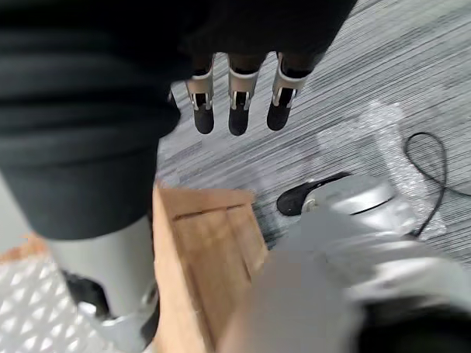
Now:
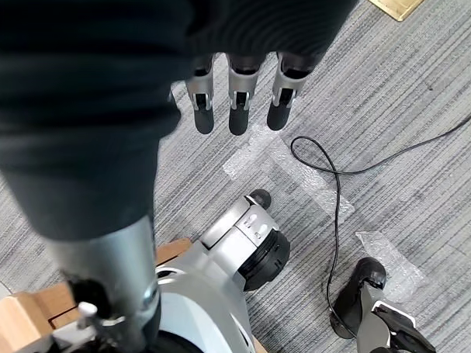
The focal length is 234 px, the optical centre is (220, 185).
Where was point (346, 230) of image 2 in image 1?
hidden
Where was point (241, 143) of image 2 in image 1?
[349, 116]
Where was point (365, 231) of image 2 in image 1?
[444, 257]
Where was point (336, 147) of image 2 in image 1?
[458, 158]
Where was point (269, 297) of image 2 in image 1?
hidden
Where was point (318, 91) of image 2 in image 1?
[467, 89]
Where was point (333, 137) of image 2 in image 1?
[459, 147]
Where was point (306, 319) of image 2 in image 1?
hidden
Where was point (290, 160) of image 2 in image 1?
[397, 154]
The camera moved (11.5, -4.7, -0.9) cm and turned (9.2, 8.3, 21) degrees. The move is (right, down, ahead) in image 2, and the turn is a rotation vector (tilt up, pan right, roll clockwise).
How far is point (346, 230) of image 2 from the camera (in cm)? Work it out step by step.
Match in image 1: hidden, so can't triangulate
Estimated depth ≈ 62.8 cm
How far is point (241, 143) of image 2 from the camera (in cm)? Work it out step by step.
Match in image 1: (349, 116)
Lens distortion: small
Without the rotation = (349, 116) rotated by (-9.2, -8.3, -21) degrees = (281, 126)
Shift in x = 281 - 241 = 40 px
Pixels from centre = 281 - 220 = 61 px
Depth = (focal length * move right - pixels from centre * move ahead) / shift = (234 * 11.5 - 61 * (-0.9)) / 40 = (2691 - (-54.9)) / 40 = 2745.9 / 40 = 68.6 cm
